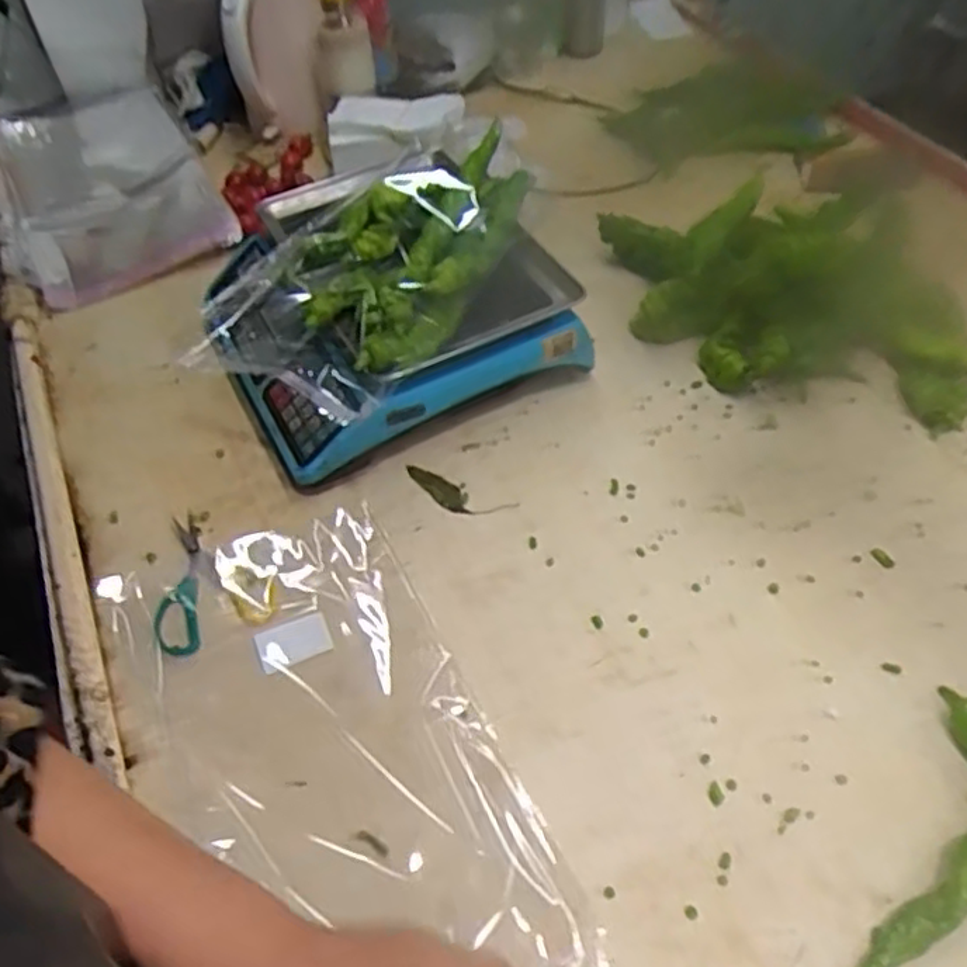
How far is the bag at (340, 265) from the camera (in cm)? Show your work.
Opposite edges: (217, 366), (501, 127)
Actual size parallel to the image plane ≈ 35.8 cm
Apparent size = √((501 - 217)² + (366 - 127)²) = 371 px
Focal length ≈ 820 px
Distance from the camera = focal length · actual size / apparent size = 820 · 35.8 / 371 = 79.1 cm
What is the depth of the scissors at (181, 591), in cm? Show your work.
Opposite edges: (176, 518), (174, 657)
Actual size parallel to the image plane ≈ 12.4 cm
Apparent size = √((176 - 174)² + (657 - 518)²) = 139 px
Distance from the camera = focal length · actual size / apparent size = 820 · 12.4 / 139 = 73.2 cm
